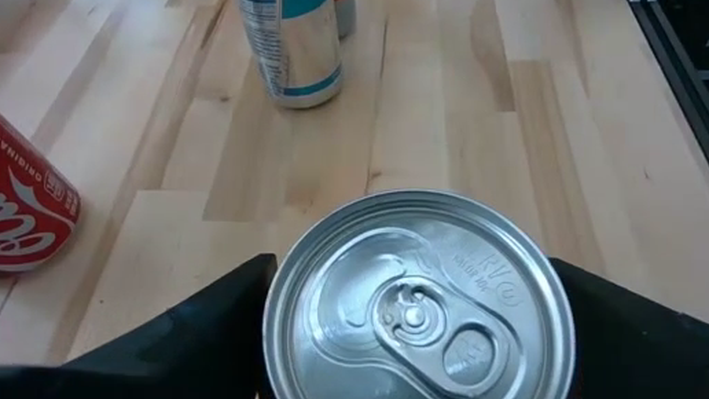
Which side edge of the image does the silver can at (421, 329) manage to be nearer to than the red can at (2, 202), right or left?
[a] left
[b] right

b

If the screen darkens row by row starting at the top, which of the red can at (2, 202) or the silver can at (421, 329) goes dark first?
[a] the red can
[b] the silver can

a

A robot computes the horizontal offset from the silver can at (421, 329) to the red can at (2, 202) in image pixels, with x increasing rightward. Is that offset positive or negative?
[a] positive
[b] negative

b

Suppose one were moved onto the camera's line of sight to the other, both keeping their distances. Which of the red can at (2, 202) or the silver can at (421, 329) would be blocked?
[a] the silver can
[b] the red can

b

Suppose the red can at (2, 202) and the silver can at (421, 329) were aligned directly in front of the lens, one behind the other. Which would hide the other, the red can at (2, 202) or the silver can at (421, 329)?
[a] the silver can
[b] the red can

a

